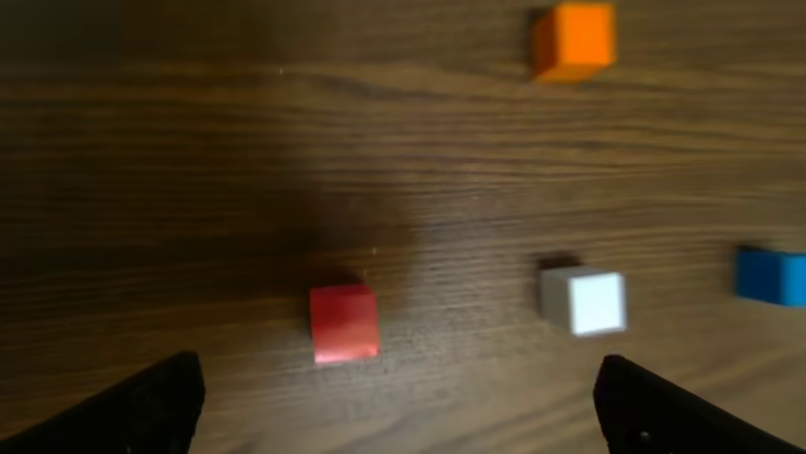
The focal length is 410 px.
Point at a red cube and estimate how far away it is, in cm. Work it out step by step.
Pixel: (343, 323)
Edge pixels: (313, 326), (377, 320)
Apparent span = sqrt((377 - 313)**2 + (326 - 320)**2) = 64 px
True span ~ 2.6 cm
Distance = focal length * true span / apparent span = 410 * 2.6 / 64 = 16.7 cm
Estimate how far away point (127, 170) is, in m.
0.171
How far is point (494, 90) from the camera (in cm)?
20.2
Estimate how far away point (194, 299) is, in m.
0.177
